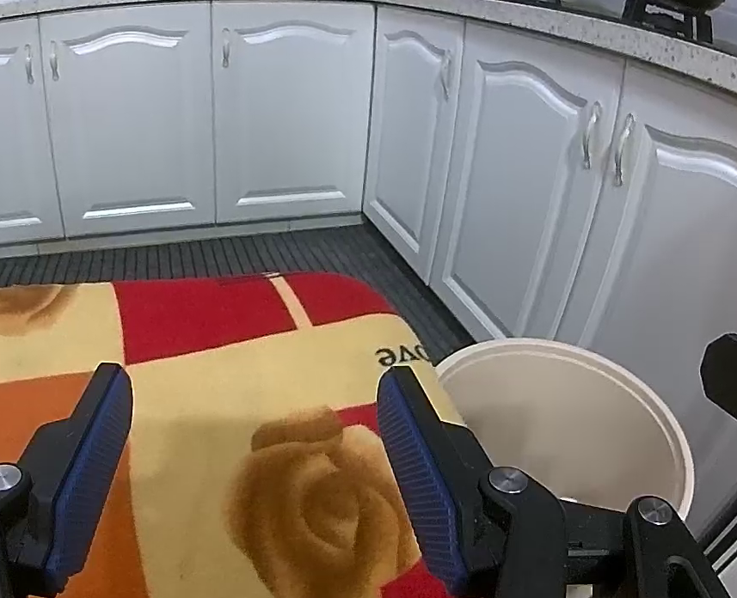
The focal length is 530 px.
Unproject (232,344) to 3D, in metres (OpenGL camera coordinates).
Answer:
(-0.094, -0.032, -0.362)

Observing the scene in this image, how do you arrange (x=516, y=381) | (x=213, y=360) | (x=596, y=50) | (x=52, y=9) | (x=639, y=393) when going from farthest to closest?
1. (x=52, y=9)
2. (x=596, y=50)
3. (x=516, y=381)
4. (x=639, y=393)
5. (x=213, y=360)

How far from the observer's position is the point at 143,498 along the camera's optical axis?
0.810ft

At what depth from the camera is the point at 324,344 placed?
37.4cm

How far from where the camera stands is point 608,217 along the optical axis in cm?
76.2

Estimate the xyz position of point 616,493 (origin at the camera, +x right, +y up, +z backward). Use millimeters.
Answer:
(271, -206, -493)

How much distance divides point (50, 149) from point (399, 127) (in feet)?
3.121

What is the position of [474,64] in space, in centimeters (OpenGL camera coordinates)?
(23.6, 47.2, -100.5)

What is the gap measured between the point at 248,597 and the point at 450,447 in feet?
0.570

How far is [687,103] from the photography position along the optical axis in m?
0.576

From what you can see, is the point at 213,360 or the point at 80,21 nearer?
the point at 213,360

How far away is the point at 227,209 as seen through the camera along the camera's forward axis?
4.948ft

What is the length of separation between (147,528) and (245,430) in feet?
0.283

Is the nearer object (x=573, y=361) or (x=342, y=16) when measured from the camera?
(x=573, y=361)

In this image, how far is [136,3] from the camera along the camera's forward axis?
3.564 ft

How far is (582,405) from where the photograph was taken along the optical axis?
20.61 inches

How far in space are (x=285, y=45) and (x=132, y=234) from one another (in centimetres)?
70.3

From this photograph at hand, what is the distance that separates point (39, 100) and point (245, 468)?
50.81 inches

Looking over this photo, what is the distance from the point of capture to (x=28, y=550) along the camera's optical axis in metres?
0.059

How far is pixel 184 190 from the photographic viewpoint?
142.3cm

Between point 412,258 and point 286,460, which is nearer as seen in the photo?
point 286,460

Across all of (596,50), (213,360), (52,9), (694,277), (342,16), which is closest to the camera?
(213,360)

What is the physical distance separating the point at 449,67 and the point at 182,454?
105.0 centimetres
